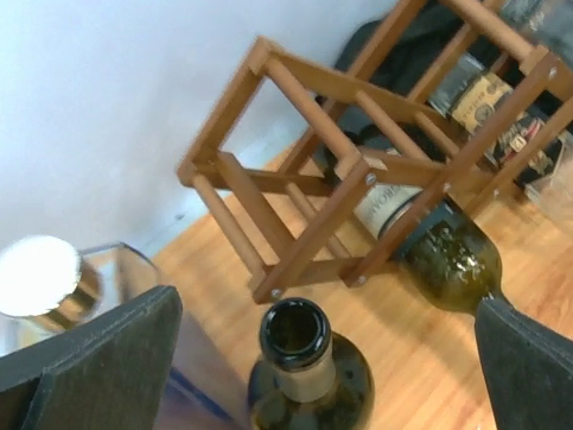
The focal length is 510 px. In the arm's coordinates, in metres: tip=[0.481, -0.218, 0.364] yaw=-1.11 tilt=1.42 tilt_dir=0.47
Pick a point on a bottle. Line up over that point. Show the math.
Bottle: at (310, 377)
Where the gripper would land: (346, 416)
Gap right in the picture ≈ -0.013 m
Gap up in the picture ≈ 0.001 m
Picture right, in the arm's axes = (cos(yaw), sin(yaw)) = (cos(-1.11), sin(-1.11)) = (0.445, -0.896)
Picture up, in the arm's axes = (-sin(yaw), cos(yaw)) = (0.896, 0.445)
Move = gap right · picture right + gap up · picture up = -0.013 · (0.445, -0.896) + 0.001 · (0.896, 0.445) = (-0.005, 0.012) m
New position = tip + move = (0.481, -0.218) + (-0.005, 0.012) = (0.476, -0.206) m
Distance to move = √((-0.005)² + 0.012²) = 0.013 m
Lined up before moving (within 0.02 m)? 0.013 < 0.02, so yes
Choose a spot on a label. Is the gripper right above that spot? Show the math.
Label: at (488, 90)
Where the gripper would land: (346, 416)
Gap right in the picture ≈ 0.136 m
Gap up in the picture ≈ 0.323 m
Picture right, in the arm's axes = (cos(yaw), sin(yaw)) = (cos(-1.11), sin(-1.11)) = (0.445, -0.896)
Picture up, in the arm's axes = (-sin(yaw), cos(yaw)) = (0.896, 0.445)
Move = gap right · picture right + gap up · picture up = 0.136 · (0.445, -0.896) + 0.323 · (0.896, 0.445) = (0.350, 0.022) m
New position = tip + move = (0.481, -0.218) + (0.350, 0.022) = (0.831, -0.196) m
Distance to move = √(0.350² + 0.022²) = 0.351 m
Lined up (within 0.02 m)? 0.351 ≥ 0.02, so no
